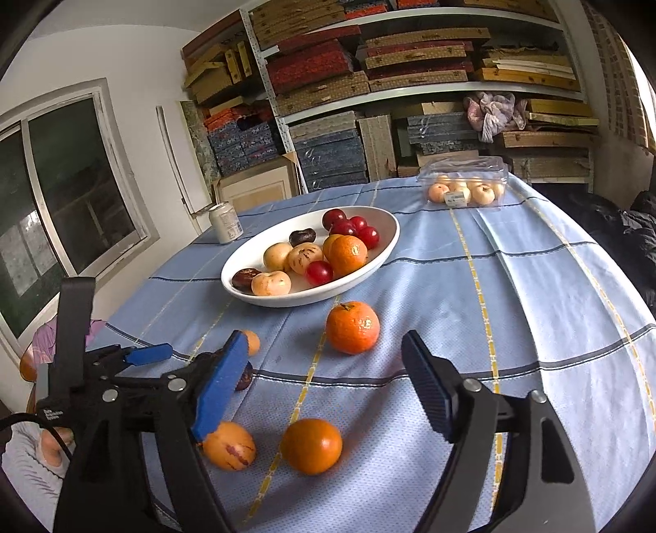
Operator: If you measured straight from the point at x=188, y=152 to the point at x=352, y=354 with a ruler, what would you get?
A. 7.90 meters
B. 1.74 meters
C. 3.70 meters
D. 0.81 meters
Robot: B. 1.74 meters
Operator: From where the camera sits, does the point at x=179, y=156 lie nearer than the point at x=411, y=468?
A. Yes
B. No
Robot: B. No
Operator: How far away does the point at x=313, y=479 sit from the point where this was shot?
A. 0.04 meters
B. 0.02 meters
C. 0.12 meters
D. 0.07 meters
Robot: C. 0.12 meters
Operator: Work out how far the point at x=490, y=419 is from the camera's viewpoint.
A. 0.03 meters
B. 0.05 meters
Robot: B. 0.05 meters
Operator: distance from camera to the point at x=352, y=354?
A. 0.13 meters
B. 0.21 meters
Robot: B. 0.21 meters
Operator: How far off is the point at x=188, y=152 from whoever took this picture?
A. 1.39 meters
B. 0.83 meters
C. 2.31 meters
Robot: A. 1.39 meters
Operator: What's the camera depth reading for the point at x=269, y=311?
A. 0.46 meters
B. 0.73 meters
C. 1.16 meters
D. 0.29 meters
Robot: D. 0.29 meters
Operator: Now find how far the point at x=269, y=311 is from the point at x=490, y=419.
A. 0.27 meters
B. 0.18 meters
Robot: A. 0.27 meters
